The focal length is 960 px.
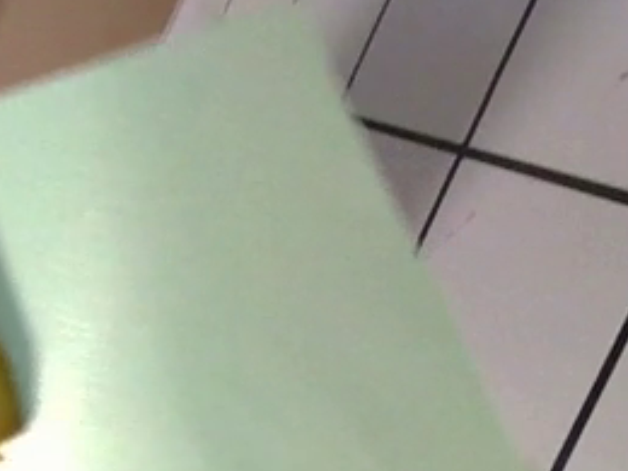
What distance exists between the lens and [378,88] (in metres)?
0.375

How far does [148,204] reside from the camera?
0.107 m

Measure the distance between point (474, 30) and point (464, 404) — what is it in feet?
0.805

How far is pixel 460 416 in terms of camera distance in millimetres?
104

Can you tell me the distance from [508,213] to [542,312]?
0.039m

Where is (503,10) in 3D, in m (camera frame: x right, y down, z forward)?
(0.063, -0.073, 0.317)

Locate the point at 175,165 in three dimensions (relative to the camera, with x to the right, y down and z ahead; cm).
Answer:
(-1.4, -0.7, 10.2)

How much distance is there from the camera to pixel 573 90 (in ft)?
0.885

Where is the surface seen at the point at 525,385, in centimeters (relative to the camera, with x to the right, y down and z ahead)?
(5.5, 3.9, 24.1)

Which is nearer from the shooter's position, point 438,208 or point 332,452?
point 332,452

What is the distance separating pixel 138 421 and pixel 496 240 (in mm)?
165

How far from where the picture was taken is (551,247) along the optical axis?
0.252 metres

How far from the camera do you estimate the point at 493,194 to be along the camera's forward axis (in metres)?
0.283

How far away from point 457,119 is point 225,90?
230 millimetres

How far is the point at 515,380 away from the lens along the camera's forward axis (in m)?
0.244

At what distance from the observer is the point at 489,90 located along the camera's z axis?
0.308 m

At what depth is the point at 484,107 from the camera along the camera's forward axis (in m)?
0.305

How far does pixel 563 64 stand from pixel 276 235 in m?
0.201
